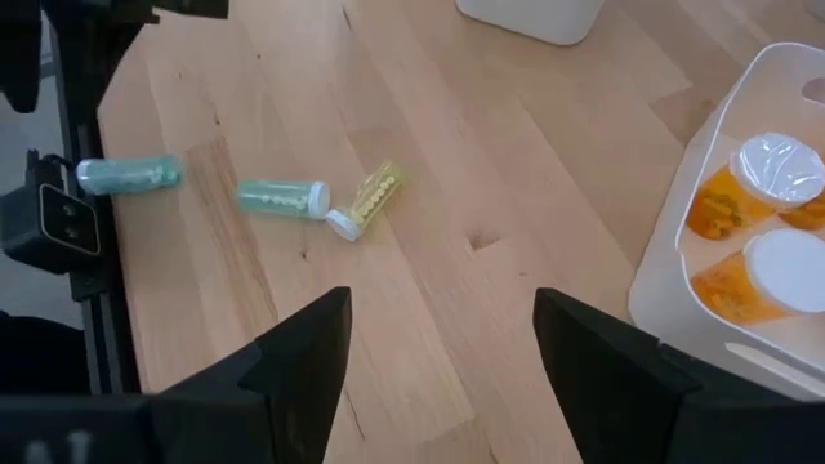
Looking at the yellow-green bottle near (348, 219) and the white cap near (786, 251), the one lying farther from the gripper's fingertips is the white cap.
Moving the pale teal bottle near (279, 197) over to the white cap near (786, 251) requires a horizontal shift in the frame to the right.
